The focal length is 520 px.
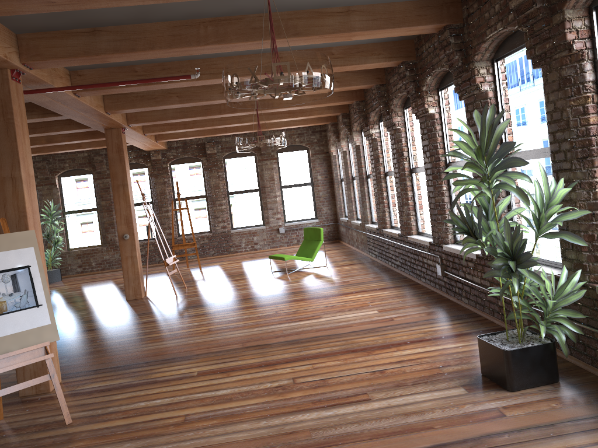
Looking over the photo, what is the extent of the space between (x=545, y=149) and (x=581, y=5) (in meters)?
1.25

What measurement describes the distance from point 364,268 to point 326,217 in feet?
16.0

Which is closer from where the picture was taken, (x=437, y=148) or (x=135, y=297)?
(x=437, y=148)

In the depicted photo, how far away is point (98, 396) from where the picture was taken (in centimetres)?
464

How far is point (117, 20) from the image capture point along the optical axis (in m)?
4.79

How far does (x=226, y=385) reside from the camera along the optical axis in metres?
4.54

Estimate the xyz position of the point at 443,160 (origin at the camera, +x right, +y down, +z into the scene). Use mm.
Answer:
(1861, -508, 6660)

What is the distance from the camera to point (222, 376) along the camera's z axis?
15.7 ft

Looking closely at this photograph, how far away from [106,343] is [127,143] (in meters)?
6.62

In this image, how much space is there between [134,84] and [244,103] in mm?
2292

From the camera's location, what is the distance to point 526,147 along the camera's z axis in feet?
15.8

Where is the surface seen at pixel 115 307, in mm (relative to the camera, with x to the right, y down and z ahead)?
(-3087, 1816, 8723)

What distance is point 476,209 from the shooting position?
4.10 metres

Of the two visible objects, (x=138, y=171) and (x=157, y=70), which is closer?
(x=157, y=70)

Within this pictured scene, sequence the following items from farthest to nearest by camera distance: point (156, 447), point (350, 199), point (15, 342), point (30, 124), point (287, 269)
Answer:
point (350, 199), point (287, 269), point (30, 124), point (15, 342), point (156, 447)

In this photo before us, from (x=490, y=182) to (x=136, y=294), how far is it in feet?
23.8

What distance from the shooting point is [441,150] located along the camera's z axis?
6656mm

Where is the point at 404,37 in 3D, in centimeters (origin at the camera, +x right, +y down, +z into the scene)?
(134, -207, 656)

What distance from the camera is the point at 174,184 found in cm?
1424

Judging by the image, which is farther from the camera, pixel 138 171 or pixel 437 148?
pixel 138 171

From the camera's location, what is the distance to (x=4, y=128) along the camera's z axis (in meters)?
4.83

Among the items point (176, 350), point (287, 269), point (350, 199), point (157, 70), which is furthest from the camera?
point (350, 199)

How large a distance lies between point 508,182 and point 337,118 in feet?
29.9
